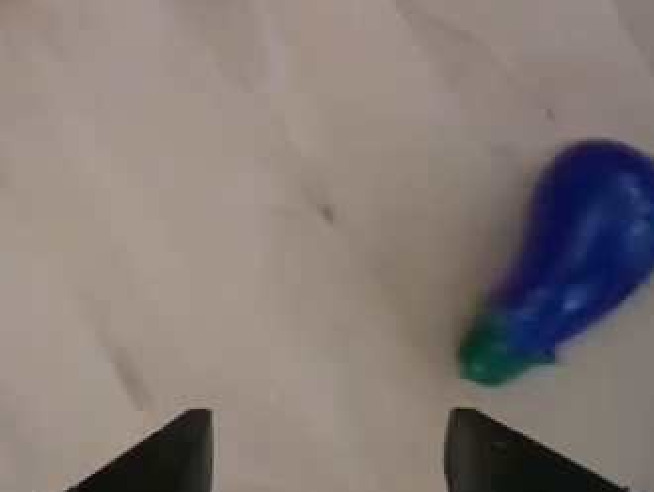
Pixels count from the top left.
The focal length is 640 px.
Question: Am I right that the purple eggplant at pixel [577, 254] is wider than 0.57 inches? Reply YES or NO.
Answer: YES.

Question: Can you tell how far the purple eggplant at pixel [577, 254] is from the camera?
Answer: It's 15.5 centimetres away.

